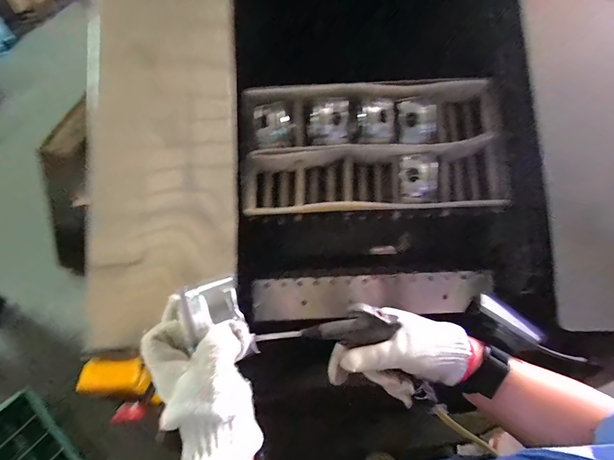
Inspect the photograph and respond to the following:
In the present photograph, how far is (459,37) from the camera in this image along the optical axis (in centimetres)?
63.9

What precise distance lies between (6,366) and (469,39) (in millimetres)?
2143

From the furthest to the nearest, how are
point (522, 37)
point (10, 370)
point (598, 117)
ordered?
point (10, 370)
point (598, 117)
point (522, 37)

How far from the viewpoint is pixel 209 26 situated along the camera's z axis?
0.486m

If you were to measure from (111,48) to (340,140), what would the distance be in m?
0.366

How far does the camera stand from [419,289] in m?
0.577

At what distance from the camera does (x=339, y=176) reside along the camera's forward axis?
57.6 centimetres

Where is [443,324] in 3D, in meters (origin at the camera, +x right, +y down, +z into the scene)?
(0.147, 0.102, 0.354)

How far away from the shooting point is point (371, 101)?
1.734 feet

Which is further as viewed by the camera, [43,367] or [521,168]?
[43,367]

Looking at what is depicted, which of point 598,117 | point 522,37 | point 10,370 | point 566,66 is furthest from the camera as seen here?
point 10,370

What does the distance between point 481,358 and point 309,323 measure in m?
0.306

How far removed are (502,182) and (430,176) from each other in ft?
0.358

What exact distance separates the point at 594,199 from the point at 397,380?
0.380 metres

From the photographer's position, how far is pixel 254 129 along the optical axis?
1.783 ft

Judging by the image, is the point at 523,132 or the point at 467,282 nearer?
the point at 523,132

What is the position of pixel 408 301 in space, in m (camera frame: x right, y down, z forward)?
(0.180, 0.126, 0.583)

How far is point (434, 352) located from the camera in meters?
0.322

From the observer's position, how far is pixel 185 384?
0.258 meters

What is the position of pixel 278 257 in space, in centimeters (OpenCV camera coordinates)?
(-6.6, 6.2, 75.9)

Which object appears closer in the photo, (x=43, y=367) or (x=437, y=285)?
(x=437, y=285)

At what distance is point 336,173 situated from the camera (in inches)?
22.58

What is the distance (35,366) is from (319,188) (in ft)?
5.847
